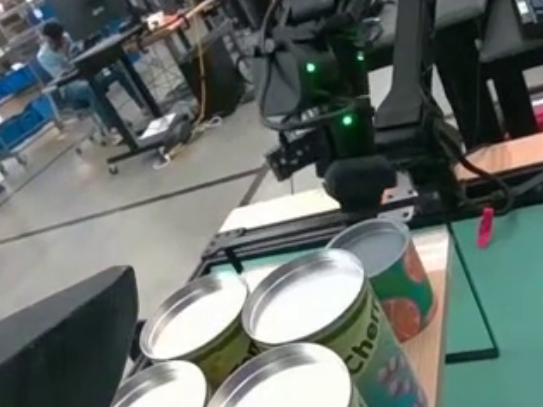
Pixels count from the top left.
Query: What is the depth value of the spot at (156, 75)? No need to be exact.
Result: I'd estimate 5.4m.
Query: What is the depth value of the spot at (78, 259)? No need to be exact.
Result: I'd estimate 3.6m.
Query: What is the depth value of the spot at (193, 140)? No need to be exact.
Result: I'd estimate 4.7m.
